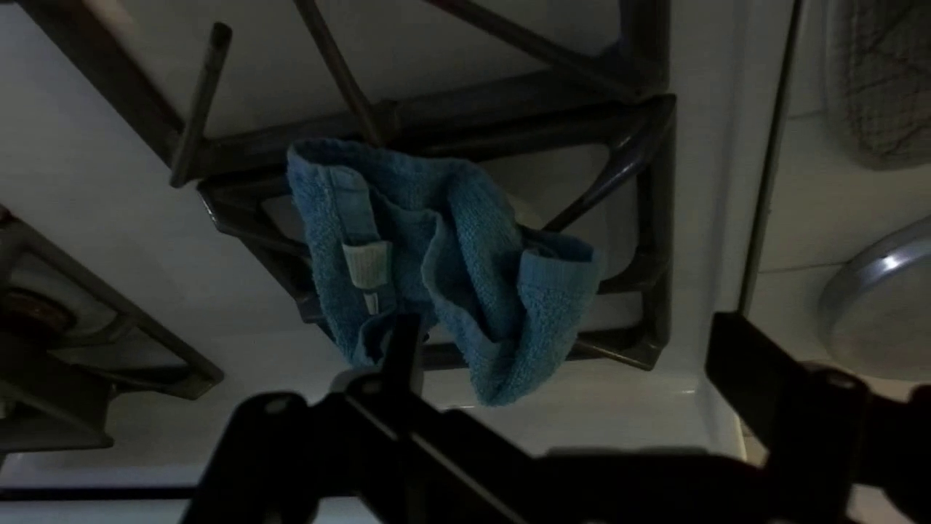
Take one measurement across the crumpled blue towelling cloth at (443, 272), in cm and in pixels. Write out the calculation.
True size ≈ 13.9 cm
Endpoints: (305, 231), (583, 314)
Apparent size = √((583 − 305)² + (314 − 231)²) = 290 px
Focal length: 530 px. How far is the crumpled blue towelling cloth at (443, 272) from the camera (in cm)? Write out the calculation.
Distance = focal length × true size ÷ apparent size = 530 × 13.9 ÷ 290 = 25.4 cm
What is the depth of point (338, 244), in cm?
25.7
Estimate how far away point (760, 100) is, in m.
0.248
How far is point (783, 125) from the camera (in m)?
0.253
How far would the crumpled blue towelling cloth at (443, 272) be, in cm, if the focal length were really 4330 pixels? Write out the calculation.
Distance = focal length × true size ÷ apparent size = 4330 × 13.9 ÷ 290 = 207.5 cm
